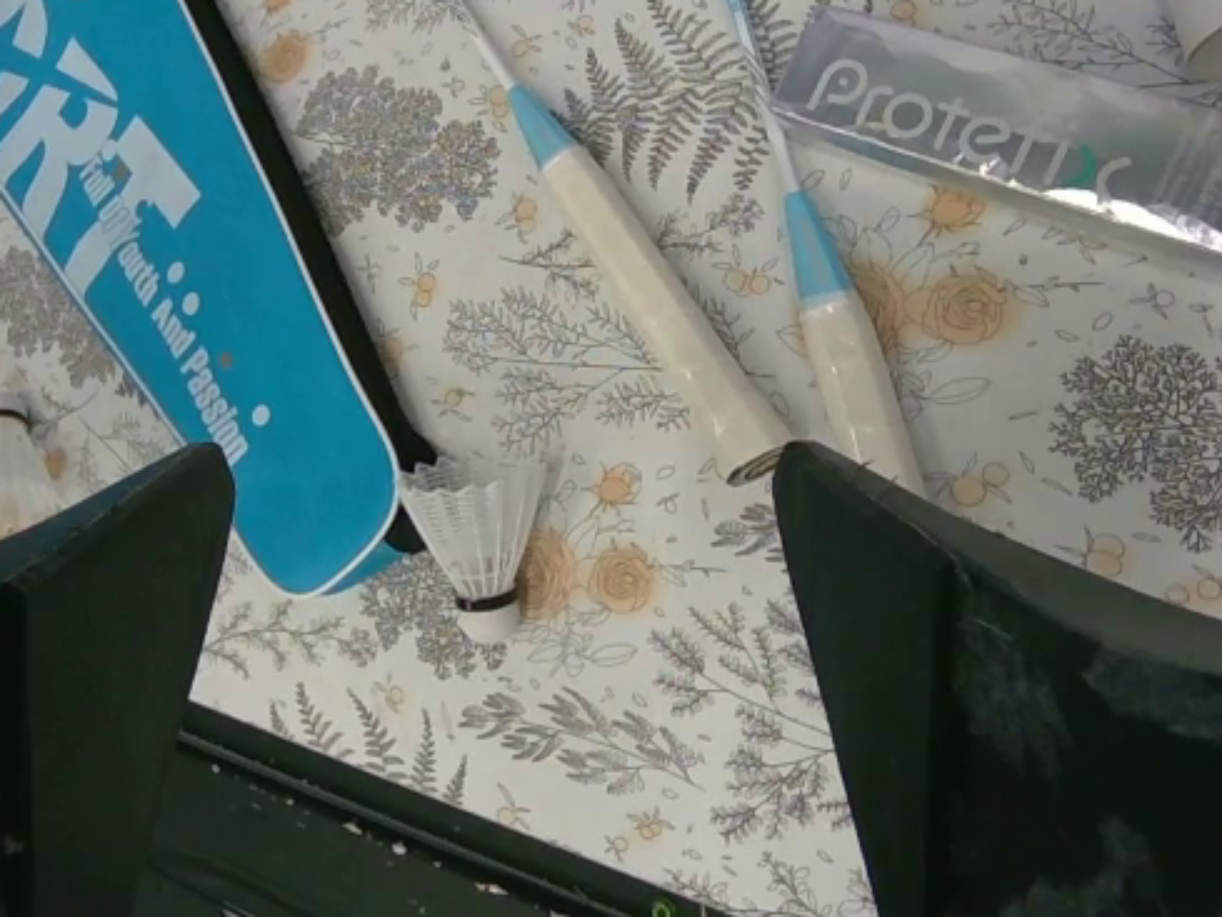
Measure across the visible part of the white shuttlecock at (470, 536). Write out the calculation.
Physical span ≈ 7.6 cm
Opposite edges: (466, 632), (474, 460)
Span in pixels = √((474 − 466)² + (632 − 460)²) = 172 px
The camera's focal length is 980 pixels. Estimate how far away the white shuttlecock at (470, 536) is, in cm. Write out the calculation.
Depth = focal length × physical span / span in pixels = 980 × 7.6 / 172 = 43.3 cm
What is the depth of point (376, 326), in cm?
48.4
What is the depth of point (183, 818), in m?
0.496
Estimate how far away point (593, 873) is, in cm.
39.9
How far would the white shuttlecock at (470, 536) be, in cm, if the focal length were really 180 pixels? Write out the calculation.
Depth = focal length × physical span / span in pixels = 180 × 7.6 / 172 = 8.0 cm
